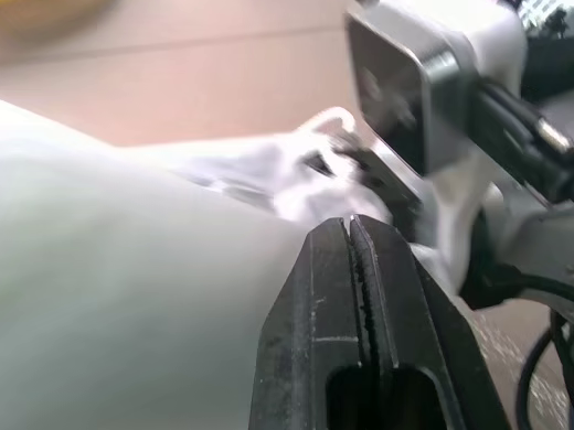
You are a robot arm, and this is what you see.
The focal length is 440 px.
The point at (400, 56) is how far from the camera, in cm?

12.1 cm

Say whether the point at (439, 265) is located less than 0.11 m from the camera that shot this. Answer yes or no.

no

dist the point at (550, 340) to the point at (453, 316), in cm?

24.9 cm

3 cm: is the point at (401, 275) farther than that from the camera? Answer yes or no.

yes

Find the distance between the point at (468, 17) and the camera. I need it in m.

0.119 m

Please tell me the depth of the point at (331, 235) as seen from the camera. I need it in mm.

82 mm

